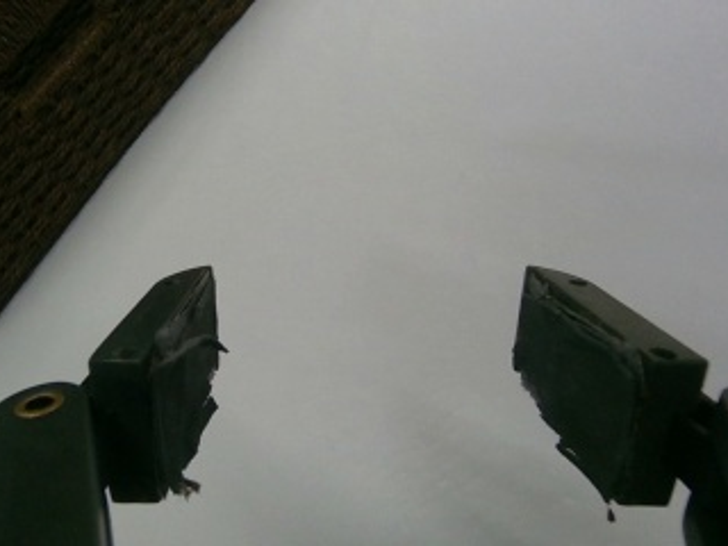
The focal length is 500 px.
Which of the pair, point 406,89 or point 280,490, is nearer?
point 280,490

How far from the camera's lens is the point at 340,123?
0.28m

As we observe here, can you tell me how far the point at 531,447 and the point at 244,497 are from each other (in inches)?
4.26

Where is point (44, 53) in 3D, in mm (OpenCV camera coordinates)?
(-197, -136, 288)

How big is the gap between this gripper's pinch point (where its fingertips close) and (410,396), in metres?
0.09

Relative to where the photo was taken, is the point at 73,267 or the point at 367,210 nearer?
the point at 367,210

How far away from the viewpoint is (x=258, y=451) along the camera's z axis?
0.20m

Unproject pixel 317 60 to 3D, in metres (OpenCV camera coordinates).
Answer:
(-0.030, -0.137, 0.316)

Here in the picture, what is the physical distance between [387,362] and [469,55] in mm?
172

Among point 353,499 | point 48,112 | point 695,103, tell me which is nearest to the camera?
point 353,499

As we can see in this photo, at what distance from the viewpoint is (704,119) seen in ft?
0.66

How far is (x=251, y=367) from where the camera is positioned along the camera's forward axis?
8.62 inches

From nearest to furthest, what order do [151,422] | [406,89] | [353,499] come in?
[151,422] → [353,499] → [406,89]

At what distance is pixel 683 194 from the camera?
18.8 centimetres

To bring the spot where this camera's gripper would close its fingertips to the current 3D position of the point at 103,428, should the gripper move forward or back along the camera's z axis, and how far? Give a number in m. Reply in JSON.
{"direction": "back", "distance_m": 0.044}

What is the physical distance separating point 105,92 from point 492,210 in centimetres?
27.3

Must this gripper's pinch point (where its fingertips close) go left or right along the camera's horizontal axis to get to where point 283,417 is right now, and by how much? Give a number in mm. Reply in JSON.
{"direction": "left", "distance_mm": 33}

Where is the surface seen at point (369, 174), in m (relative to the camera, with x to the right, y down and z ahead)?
(0.002, -0.050, 0.250)

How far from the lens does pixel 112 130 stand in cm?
33.5

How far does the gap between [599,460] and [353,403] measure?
0.12 metres

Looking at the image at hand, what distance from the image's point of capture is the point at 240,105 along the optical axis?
0.32m

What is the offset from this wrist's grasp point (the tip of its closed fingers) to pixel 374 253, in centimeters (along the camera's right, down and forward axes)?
(0.4, -1.5, 11.2)

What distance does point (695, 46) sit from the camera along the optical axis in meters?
0.22

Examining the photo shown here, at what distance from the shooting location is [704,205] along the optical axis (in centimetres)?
18.3

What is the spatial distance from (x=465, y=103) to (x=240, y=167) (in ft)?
0.44

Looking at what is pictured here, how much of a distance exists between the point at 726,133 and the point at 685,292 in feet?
0.23

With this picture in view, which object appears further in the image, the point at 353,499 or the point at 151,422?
the point at 353,499
